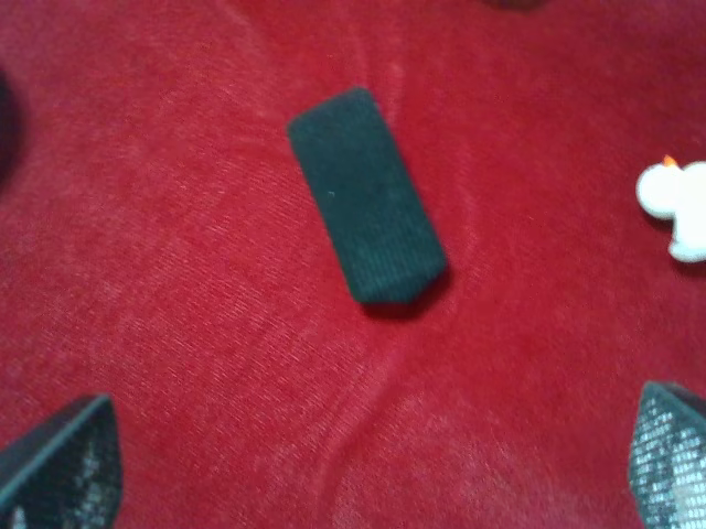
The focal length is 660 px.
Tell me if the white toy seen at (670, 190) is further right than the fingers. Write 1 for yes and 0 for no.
1

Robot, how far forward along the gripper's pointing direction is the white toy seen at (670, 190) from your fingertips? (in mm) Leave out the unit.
248

